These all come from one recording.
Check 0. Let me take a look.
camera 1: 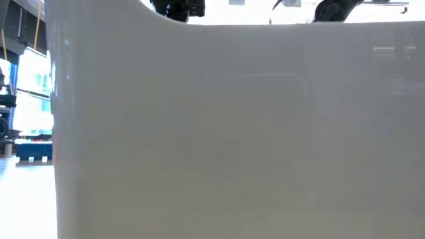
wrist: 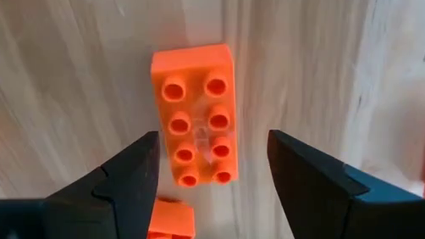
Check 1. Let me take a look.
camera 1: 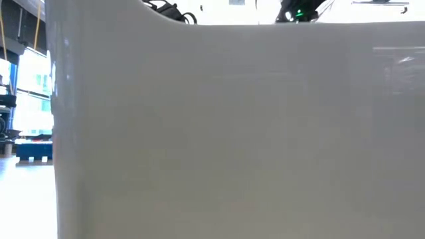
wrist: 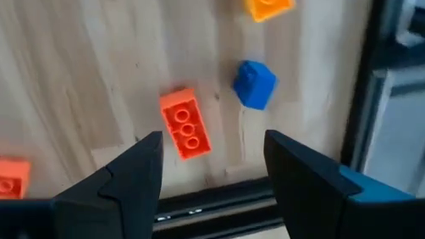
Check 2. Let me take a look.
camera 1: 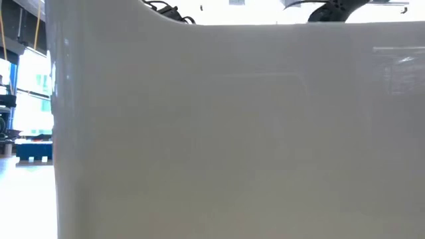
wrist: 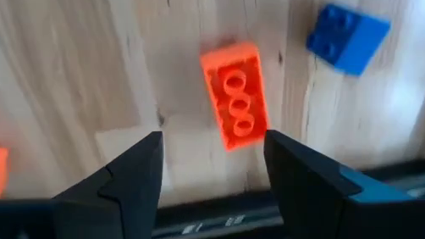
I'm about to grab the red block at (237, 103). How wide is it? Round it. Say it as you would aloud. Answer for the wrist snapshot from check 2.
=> three centimetres
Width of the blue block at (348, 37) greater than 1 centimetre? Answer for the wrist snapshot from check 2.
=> yep
